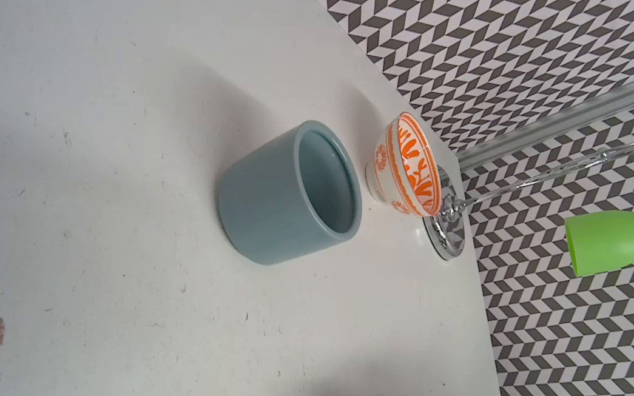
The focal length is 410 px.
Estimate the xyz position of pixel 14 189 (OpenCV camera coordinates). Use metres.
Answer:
(-0.140, -0.003, 0.182)

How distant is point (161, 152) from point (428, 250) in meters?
0.463

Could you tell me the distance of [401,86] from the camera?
2.360 feet

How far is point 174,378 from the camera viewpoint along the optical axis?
0.705 feet

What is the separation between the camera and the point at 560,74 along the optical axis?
29.69 inches

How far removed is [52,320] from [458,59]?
66.2cm

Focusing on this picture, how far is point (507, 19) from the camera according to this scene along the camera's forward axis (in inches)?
24.79

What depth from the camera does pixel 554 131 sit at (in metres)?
0.852

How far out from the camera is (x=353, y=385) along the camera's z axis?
14.05 inches

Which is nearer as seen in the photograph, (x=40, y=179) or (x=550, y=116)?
(x=40, y=179)

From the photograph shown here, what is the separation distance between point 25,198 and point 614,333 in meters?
0.864

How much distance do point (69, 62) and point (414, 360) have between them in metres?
0.433

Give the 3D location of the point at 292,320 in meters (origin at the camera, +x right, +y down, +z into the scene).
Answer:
(-0.019, 0.093, 0.315)

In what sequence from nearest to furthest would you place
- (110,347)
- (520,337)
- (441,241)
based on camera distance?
(110,347) < (441,241) < (520,337)

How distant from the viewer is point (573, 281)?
77.0 centimetres

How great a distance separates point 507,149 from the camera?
889mm

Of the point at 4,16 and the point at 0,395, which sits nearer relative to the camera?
the point at 0,395

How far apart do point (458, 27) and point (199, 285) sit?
538 mm

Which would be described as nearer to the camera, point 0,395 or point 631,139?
point 0,395

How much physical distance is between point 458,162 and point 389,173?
0.532 metres

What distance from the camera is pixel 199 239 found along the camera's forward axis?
0.862 ft

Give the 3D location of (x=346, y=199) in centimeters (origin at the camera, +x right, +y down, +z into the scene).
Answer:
(2.2, 0.4, 29.9)

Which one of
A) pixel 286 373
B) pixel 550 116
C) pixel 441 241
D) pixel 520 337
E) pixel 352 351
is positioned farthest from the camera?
pixel 550 116
